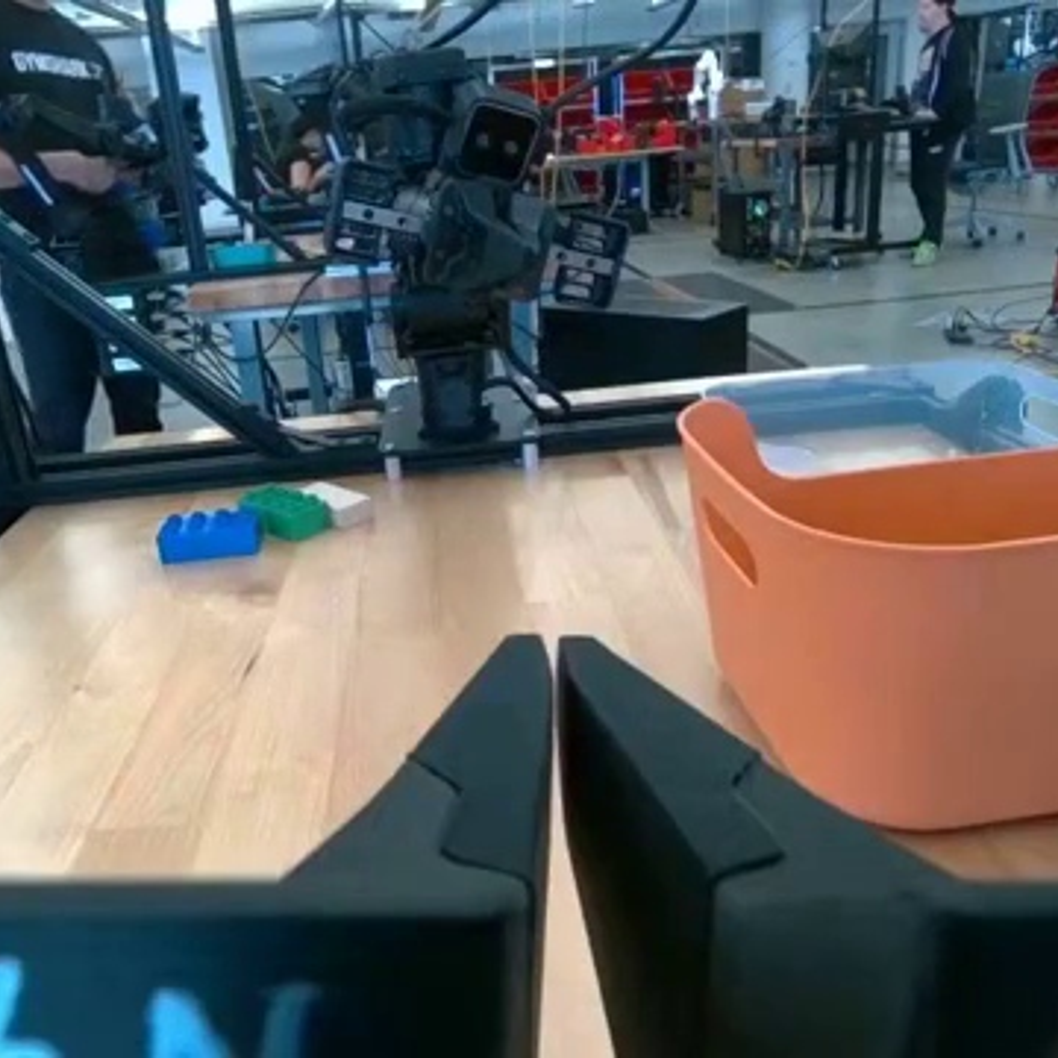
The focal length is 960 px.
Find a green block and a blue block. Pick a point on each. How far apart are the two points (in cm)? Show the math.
Green block: pixel (292, 512), depth: about 63.7 cm
Blue block: pixel (207, 533), depth: about 62.2 cm
Gap in the image plane: about 5.5 cm
Depth gap = 63.7 - 62.2 = 1.5 cm
Straight-line distance = sqrt(gap in the image plane^2 + depth gap^2) = sqrt(5.5^2 + 1.5^2) = 5.7 cm
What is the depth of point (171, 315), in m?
1.992
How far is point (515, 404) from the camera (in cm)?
78.1
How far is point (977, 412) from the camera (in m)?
0.635
